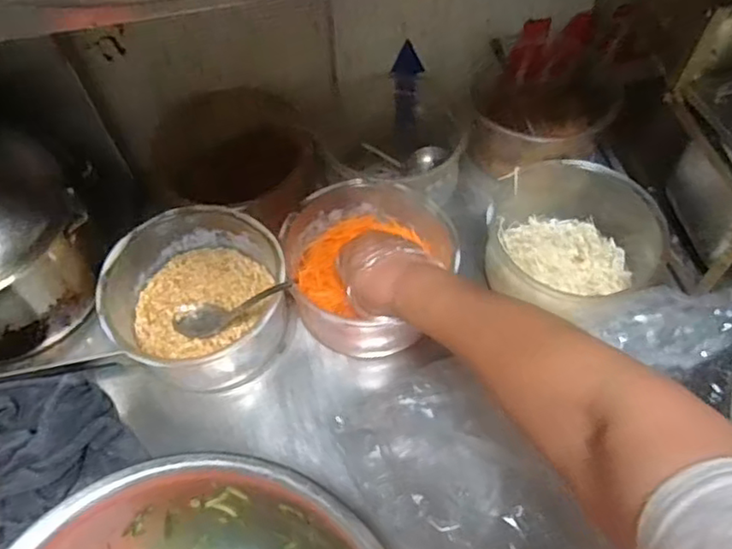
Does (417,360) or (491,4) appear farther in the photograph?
(491,4)

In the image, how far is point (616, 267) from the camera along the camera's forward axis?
0.695m

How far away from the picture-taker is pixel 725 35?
625 mm

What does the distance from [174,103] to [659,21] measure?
0.562 metres

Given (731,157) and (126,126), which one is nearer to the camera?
(731,157)

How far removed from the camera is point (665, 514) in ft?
0.929

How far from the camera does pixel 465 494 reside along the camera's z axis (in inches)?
23.17

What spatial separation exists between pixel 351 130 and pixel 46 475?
517 millimetres

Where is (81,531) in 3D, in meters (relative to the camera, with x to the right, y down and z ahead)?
(-0.236, 0.213, 0.528)

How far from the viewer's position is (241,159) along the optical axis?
31.60 inches

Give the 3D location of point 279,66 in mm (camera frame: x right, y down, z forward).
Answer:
(-101, -243, 747)

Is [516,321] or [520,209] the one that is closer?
[516,321]

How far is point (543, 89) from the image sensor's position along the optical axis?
803mm

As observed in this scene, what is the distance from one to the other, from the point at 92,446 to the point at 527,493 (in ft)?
1.366

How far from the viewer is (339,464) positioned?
607 millimetres

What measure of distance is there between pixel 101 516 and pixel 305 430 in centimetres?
19.4

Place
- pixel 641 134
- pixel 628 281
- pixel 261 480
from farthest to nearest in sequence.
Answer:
pixel 641 134 → pixel 628 281 → pixel 261 480

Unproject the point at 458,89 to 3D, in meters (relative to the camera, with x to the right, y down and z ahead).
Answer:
(0.114, -0.228, 0.787)

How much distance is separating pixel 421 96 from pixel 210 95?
260 mm

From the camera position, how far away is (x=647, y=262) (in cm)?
67.3

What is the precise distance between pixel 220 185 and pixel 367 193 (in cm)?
21.5

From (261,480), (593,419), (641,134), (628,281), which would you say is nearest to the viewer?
(593,419)

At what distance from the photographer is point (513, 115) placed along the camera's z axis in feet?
2.620
